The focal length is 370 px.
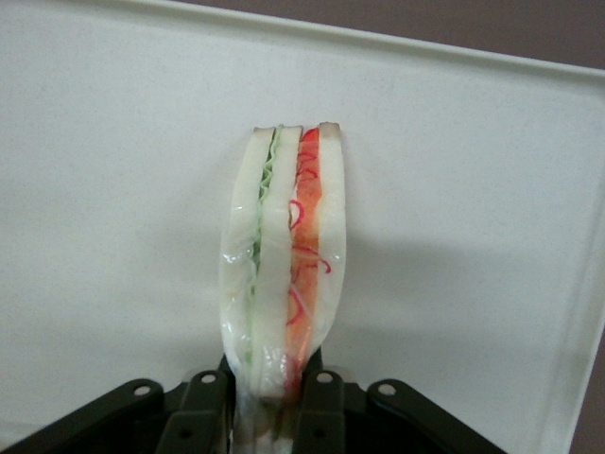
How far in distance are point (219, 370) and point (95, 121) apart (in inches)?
6.05

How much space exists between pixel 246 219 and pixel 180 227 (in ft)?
0.26

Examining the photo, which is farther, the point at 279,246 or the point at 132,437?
the point at 279,246

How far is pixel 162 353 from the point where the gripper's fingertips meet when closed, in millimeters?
94

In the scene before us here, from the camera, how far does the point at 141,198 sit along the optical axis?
204 millimetres

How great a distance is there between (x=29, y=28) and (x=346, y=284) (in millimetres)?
215

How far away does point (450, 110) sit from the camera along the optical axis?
0.655ft

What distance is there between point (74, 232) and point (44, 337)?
2.63 inches

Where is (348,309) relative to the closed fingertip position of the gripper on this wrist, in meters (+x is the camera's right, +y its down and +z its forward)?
(0.038, -0.006, 0.053)

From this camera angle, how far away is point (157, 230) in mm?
207

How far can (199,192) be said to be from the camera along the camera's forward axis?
0.669 ft

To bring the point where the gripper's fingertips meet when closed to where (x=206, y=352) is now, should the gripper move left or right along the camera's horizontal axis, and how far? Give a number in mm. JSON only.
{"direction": "left", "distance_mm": 47}

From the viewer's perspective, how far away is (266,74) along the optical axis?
0.639ft

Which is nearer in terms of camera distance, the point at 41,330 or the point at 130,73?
the point at 130,73

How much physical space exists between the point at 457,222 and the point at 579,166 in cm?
7.5

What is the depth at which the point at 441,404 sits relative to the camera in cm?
22.9

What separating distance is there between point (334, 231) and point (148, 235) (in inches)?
4.67

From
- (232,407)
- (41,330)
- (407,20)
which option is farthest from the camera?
(41,330)

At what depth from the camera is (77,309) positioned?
0.699ft

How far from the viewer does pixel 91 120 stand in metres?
0.20

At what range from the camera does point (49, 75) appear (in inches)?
7.55

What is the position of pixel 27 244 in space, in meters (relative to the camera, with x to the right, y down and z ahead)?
(-0.157, 0.007, 0.206)

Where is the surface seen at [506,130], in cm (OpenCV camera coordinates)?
(11.1, -5.6, 20.2)

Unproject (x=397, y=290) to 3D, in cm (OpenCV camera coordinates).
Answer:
(5.4, 3.5, 21.5)

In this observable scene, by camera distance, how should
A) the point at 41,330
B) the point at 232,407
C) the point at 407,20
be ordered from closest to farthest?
the point at 232,407 → the point at 407,20 → the point at 41,330

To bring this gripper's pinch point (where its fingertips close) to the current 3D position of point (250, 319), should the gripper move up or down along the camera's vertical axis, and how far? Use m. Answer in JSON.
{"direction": "up", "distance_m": 0.023}

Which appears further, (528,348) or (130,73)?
(528,348)
